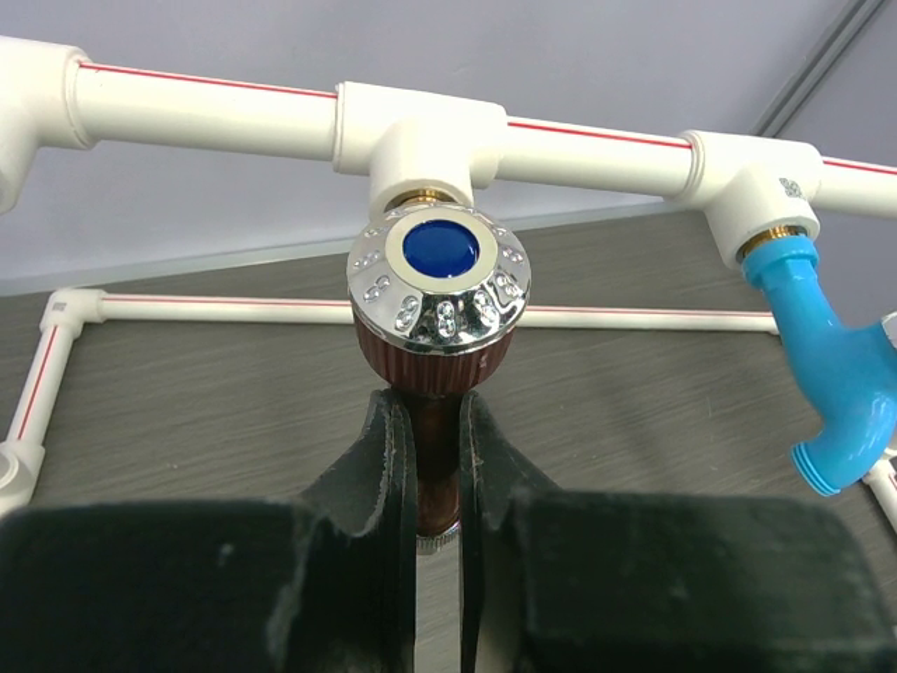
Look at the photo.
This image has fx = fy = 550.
Question: If someone looked at this image through the back of the sheet, on which side of the faucet located at (843,365) would they see the blue stub located at (440,248), right or left? Answer in JSON.
Answer: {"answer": "right"}

Question: Which way, right or left in the camera's view, would the blue stub located at (440,248) move if kicked on the side turned toward the faucet located at (843,365)? Answer in JSON.
Answer: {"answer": "left"}

